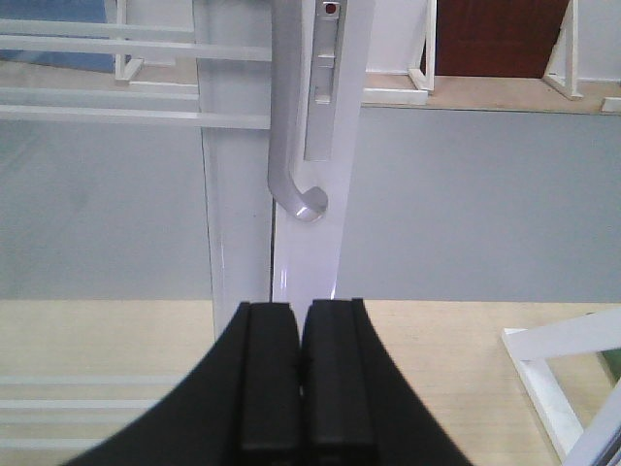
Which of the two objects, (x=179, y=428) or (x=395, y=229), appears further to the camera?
(x=395, y=229)

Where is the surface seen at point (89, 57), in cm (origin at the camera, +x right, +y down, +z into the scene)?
(-19.5, -14.6, 45.5)

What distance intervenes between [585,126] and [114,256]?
2.747m

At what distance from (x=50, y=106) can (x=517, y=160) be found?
2.215 m

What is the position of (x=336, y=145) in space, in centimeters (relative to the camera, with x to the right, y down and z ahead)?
(4.0, -6.8, 48.5)

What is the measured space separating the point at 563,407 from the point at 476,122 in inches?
70.42

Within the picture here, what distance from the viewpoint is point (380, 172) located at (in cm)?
212.6

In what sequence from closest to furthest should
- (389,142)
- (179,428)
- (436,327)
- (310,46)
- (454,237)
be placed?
(179,428), (310,46), (436,327), (454,237), (389,142)

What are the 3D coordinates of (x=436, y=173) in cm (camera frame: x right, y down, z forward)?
(62.1, -17.4, 214.1)

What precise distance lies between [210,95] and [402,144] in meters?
2.013

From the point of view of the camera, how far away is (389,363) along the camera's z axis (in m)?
0.092

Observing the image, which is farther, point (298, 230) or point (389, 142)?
point (389, 142)

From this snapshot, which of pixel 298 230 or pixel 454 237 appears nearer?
pixel 298 230

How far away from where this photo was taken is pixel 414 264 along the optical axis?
63.52 inches

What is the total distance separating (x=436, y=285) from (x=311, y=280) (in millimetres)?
1049

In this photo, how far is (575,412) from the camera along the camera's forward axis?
1.171 meters

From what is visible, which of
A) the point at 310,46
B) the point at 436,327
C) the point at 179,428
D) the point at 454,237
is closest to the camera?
the point at 179,428

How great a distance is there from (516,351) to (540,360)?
0.060 m

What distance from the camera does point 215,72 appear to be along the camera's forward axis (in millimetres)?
445

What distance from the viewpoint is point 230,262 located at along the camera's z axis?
57.3cm

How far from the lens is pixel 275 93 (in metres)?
0.409

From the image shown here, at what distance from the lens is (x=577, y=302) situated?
1.520 metres

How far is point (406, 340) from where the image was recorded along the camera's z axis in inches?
52.45
